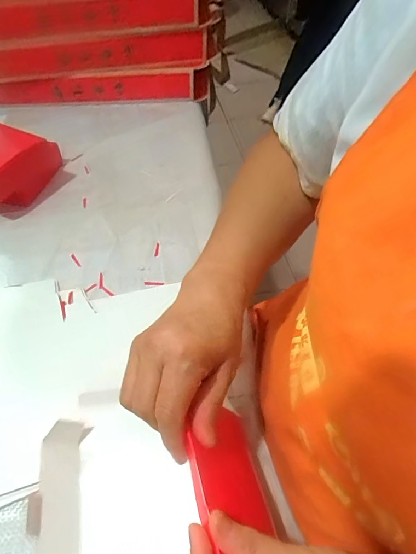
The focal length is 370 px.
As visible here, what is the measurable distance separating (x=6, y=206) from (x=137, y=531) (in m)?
0.52

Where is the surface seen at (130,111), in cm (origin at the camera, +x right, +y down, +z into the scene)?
(-16.7, -33.0, 82.7)

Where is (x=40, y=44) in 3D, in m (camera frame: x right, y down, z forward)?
(-0.313, -0.415, 0.739)

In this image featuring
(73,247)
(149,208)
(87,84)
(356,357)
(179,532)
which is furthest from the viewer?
(87,84)

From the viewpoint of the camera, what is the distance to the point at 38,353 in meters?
0.41

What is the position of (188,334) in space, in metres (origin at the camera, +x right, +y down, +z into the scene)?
(-0.014, 0.041, 0.252)

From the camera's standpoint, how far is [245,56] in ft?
7.25

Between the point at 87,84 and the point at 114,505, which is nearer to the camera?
the point at 114,505

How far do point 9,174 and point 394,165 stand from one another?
52.3 centimetres

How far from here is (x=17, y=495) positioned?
304 mm

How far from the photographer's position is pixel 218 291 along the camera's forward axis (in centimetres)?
29.8

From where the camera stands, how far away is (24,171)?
1.909 ft

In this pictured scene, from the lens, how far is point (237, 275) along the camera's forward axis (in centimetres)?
30.8

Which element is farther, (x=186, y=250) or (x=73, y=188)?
(x=73, y=188)

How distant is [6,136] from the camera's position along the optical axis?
614 mm

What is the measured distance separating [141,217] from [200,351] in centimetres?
38.7

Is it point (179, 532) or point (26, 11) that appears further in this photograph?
point (26, 11)

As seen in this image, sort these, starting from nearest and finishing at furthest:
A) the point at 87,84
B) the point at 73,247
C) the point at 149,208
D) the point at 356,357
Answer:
1. the point at 356,357
2. the point at 73,247
3. the point at 149,208
4. the point at 87,84

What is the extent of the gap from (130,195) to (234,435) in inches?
16.87

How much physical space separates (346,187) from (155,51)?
682 mm

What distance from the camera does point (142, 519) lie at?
309mm

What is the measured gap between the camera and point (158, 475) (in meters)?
0.34

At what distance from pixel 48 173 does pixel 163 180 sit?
0.642 feet
